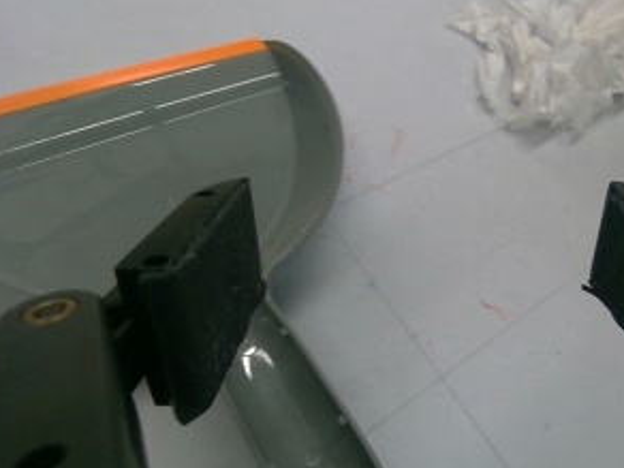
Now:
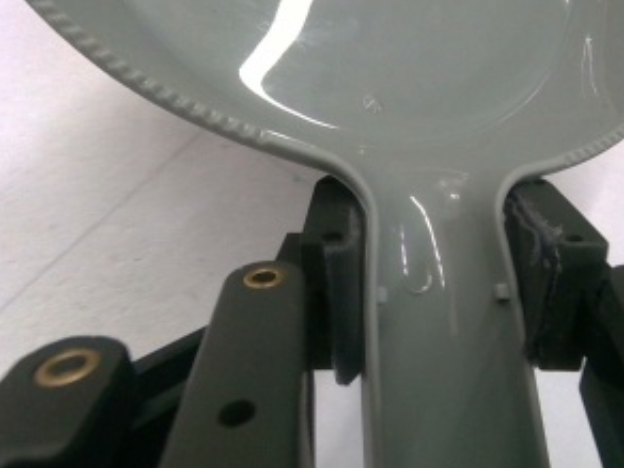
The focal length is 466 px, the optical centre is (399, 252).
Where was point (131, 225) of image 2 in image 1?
hidden
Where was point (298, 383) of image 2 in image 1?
on the gripper
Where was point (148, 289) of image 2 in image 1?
hidden
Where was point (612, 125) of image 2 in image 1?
moved
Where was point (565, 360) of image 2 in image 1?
on the gripper
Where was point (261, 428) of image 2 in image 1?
on the gripper
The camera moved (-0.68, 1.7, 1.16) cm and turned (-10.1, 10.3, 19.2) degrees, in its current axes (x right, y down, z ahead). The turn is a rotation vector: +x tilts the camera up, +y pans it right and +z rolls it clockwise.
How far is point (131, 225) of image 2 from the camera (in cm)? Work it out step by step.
Same point in image 1: hidden, so can't triangulate
Depth: about 16.4 cm
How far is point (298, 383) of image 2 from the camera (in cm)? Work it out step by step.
Same point in image 1: it moves with the camera, so can't triangulate
Depth: about 5.7 cm
